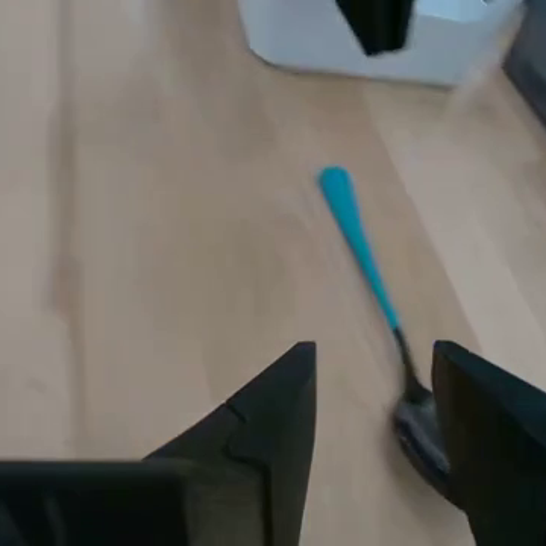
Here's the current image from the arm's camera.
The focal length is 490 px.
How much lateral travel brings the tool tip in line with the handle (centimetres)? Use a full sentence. The left-right offset of the handle with respect to the end effector is 0.6 centimetres left.
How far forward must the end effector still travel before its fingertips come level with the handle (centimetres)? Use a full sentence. The forward distance from the fingertips along the tool axis to the handle is 20.1 centimetres.
